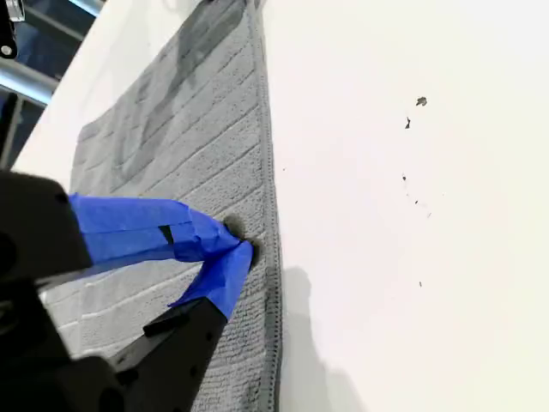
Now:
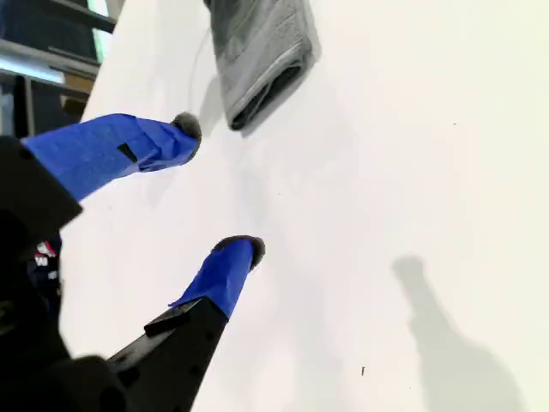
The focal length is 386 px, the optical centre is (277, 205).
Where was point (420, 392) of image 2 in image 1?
out of view
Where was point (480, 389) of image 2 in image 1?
out of view
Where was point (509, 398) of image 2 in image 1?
out of view
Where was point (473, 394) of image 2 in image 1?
out of view
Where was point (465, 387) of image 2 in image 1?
out of view
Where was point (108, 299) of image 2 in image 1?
out of view
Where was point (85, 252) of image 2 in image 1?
out of view
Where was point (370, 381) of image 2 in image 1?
out of view
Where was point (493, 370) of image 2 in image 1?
out of view
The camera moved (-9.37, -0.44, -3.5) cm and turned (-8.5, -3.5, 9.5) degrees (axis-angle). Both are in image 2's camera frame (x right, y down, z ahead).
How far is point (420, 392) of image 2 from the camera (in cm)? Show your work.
Same point in image 1: out of view, so can't triangulate
Depth ≈ 21.3 cm
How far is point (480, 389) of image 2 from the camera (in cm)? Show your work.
Same point in image 1: out of view, so can't triangulate
Depth ≈ 19.1 cm
